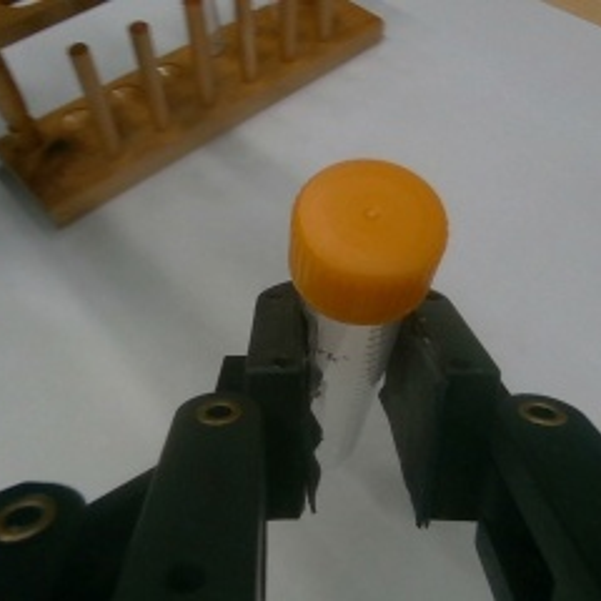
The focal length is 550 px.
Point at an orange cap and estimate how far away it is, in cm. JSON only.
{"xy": [366, 246], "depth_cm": 5.5}
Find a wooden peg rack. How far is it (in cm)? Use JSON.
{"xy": [83, 151], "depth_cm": 28.4}
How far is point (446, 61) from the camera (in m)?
0.346
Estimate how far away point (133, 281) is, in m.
0.256
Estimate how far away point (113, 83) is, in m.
0.313
